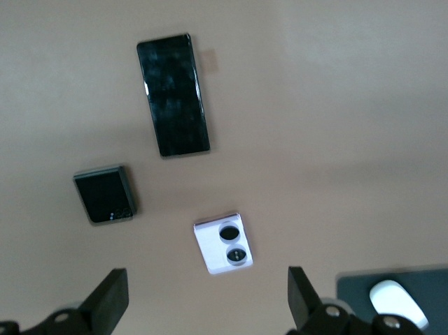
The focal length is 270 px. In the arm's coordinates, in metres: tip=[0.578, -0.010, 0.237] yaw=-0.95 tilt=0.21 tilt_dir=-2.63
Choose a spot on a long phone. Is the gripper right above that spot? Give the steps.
Long phone: at (173, 95)
Spot straight below the gripper: (223, 161)
Offset right in the picture ~ -0.066 m
Offset up in the picture ~ 0.099 m
Picture right, in the arm's axes = (cos(yaw), sin(yaw)) = (cos(-0.95), sin(-0.95)) = (0.582, -0.813)
Picture up, in the arm's axes = (-sin(yaw), cos(yaw)) = (0.813, 0.582)
Move = offset right * picture right + offset up * picture up = -0.066 * (0.582, -0.813) + 0.099 * (0.813, 0.582) = (0.042, 0.111) m
New position = tip + move = (0.578, -0.010) + (0.042, 0.111) = (0.620, 0.101) m
Distance to move = sqrt(0.042**2 + 0.111**2) = 0.119 m
Lined up (within 0.02 m)? 0.119 >= 0.02, so no
